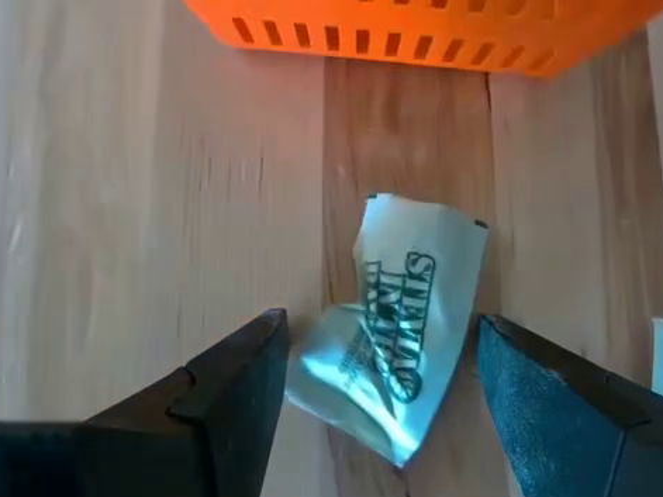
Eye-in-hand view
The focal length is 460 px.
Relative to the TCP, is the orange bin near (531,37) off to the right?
yes
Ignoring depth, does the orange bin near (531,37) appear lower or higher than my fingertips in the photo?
higher
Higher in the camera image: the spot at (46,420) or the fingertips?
the fingertips
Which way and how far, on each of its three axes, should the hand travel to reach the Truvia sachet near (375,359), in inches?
left by 0.2, then down by 0.0, then back by 0.4
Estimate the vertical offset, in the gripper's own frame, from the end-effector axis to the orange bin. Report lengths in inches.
up by 2.6
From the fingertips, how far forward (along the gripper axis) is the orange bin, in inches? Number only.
0.3
